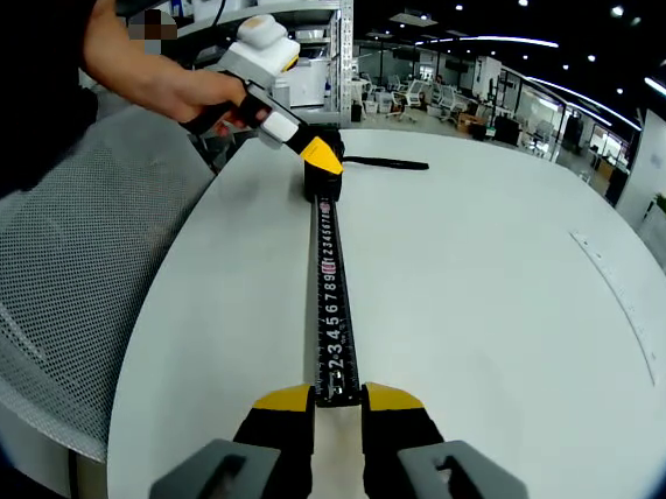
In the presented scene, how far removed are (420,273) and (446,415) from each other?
0.407ft

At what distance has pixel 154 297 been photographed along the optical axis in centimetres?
18.9

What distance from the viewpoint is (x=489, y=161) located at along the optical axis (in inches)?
18.56

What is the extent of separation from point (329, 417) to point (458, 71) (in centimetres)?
641.9

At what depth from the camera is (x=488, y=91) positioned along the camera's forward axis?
3.66 metres

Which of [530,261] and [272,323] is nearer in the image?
[272,323]

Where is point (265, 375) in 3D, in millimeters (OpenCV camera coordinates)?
(-45, 82, 142)

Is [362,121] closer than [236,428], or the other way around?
[236,428]

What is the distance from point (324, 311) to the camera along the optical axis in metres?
0.16

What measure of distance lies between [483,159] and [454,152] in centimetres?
7.6

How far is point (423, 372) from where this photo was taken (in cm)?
14.2

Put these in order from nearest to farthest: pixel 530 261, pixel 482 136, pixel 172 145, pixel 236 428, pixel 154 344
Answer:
pixel 236 428 < pixel 154 344 < pixel 530 261 < pixel 172 145 < pixel 482 136

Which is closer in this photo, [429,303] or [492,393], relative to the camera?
[492,393]

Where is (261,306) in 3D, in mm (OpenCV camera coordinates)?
(-56, 44, 185)

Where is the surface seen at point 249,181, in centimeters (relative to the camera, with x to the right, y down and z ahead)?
(-13.0, -10.7, 35.8)

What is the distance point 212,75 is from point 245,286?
0.655ft

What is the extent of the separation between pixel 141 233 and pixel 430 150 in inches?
21.22

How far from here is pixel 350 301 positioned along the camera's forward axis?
188mm

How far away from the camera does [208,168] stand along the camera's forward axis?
0.39m

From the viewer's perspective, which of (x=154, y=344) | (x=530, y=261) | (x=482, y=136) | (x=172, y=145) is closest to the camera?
(x=154, y=344)

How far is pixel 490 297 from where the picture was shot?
0.19 m

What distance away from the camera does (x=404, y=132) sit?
587mm

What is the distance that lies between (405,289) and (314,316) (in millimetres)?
78
